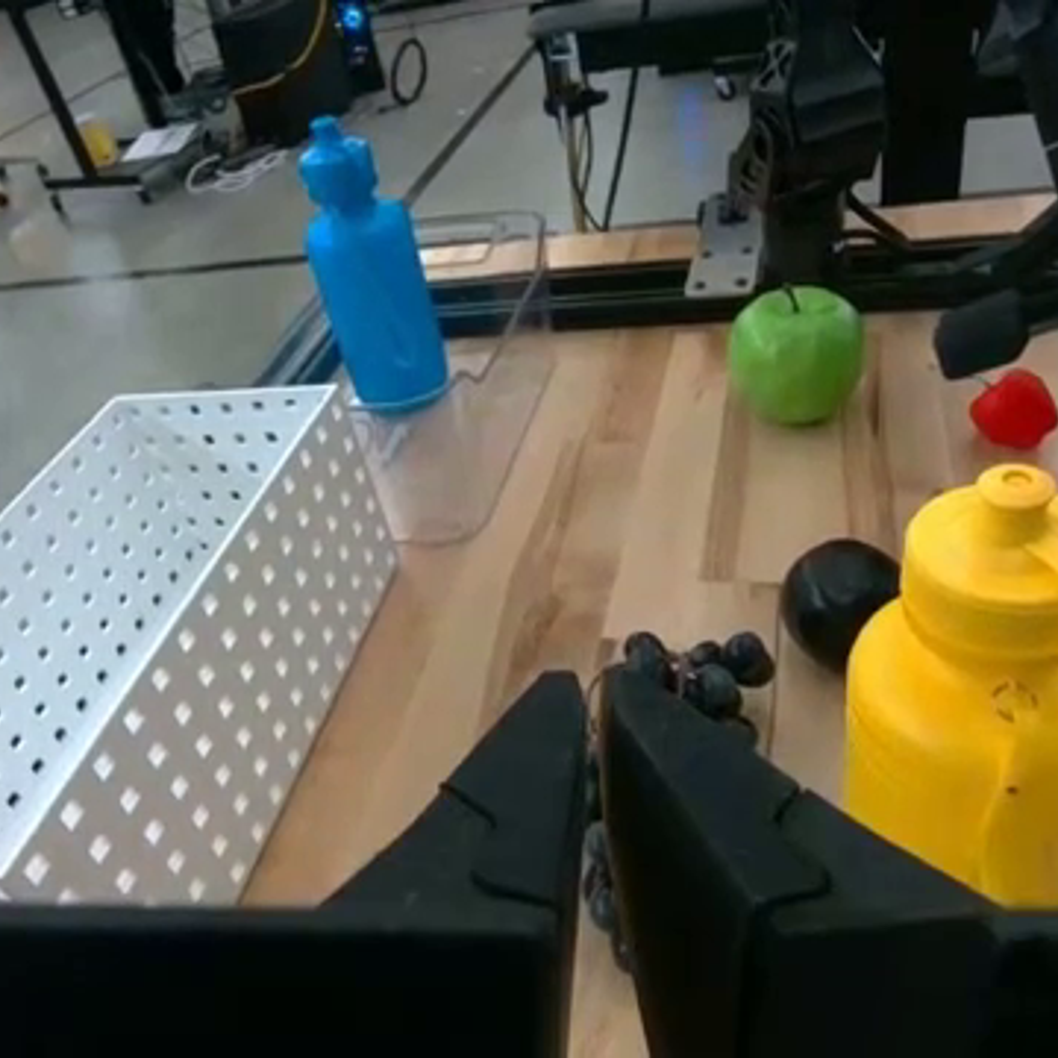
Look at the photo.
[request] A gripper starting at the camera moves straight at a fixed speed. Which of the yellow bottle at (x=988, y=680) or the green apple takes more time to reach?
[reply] the green apple
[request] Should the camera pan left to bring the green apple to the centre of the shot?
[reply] no
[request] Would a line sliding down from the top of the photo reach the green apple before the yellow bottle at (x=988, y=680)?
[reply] yes
